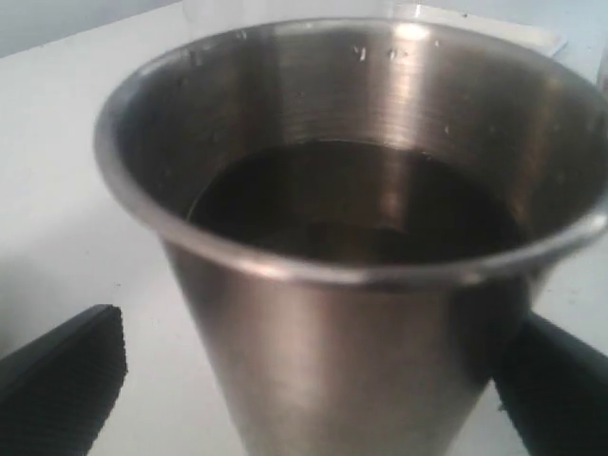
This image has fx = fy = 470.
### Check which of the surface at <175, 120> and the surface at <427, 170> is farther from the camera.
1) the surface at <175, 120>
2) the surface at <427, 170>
2

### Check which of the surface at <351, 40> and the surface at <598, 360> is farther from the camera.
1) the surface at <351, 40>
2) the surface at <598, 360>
1

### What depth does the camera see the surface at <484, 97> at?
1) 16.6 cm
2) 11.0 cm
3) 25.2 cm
2

